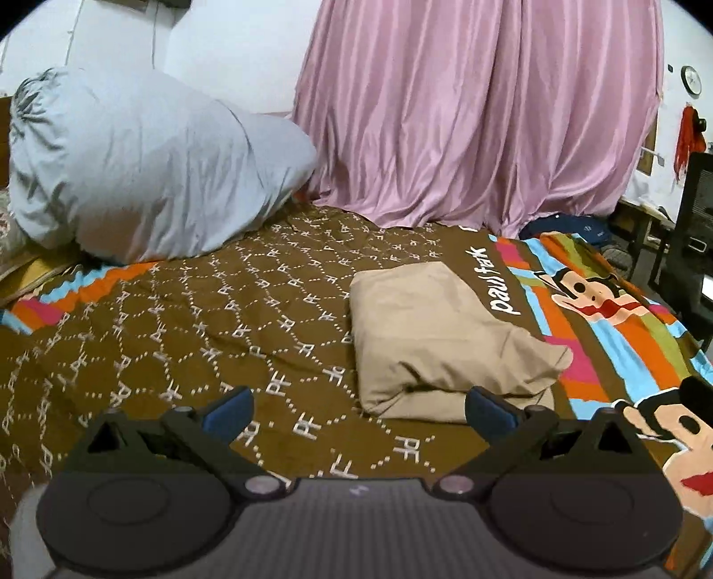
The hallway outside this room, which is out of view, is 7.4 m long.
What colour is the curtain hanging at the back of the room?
Dusty pink
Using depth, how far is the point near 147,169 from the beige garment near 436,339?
64.0 centimetres.
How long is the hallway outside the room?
The hallway outside the room is 7.4 m long.
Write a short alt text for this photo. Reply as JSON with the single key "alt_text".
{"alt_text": "A robot gripper faces a piece of folded cloth lying on a patterned bed, with a large pillow and a long curtain behind it."}
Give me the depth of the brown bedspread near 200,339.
43.4 centimetres.
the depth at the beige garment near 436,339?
38.7 centimetres.
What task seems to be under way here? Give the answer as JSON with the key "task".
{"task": "folding or picking up a piece of clothing on a bed"}
